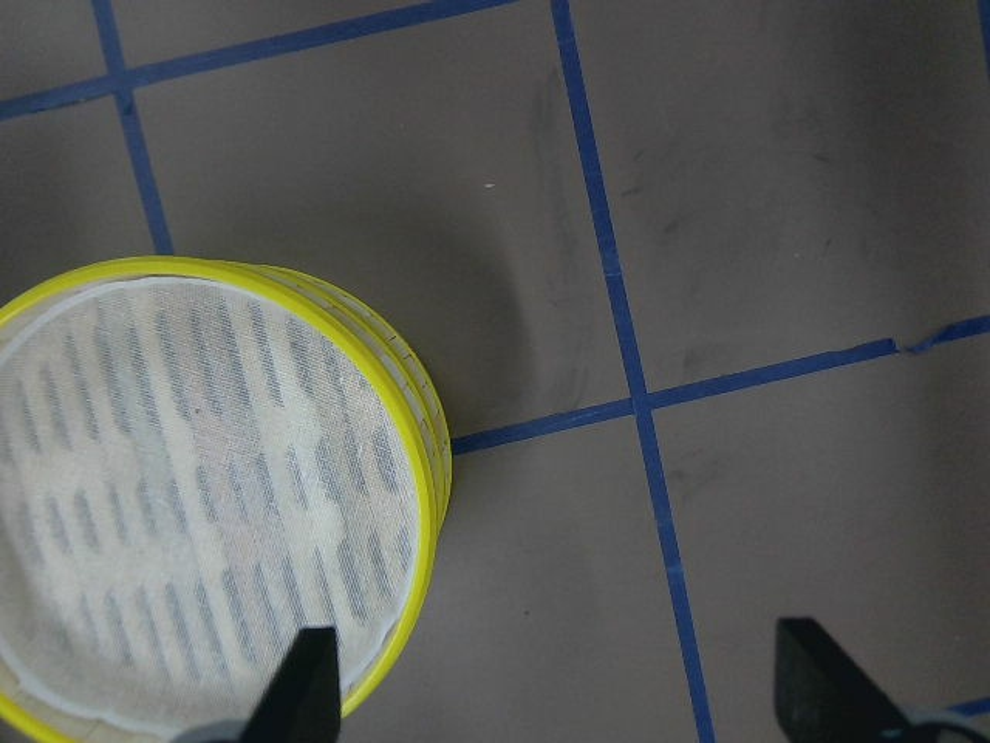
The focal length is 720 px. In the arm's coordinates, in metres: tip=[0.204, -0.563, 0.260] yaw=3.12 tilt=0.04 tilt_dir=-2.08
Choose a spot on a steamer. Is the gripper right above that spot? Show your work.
Steamer: pixel (418, 451)
Spot straight below the gripper: (512, 447)
Offset right in the image ≈ -0.042 m
Offset up in the image ≈ 0.020 m
Image right, in the arm's axes = (cos(yaw), sin(yaw)) = (cos(3.12), sin(3.12)) = (-1.000, 0.022)
Image up, in the arm's axes = (-sin(yaw), cos(yaw)) = (-0.022, -1.000)
Move = offset right * image right + offset up * image up = -0.042 * (-1.000, 0.022) + 0.020 * (-0.022, -1.000) = (0.042, -0.021) m
New position = tip + move = (0.204, -0.563) + (0.042, -0.021) = (0.246, -0.584) m
Length of the move = sqrt(0.042^2 + (-0.021)^2) = 0.047 m
Lined up (within 0.02 m)? 0.047 >= 0.02, so no
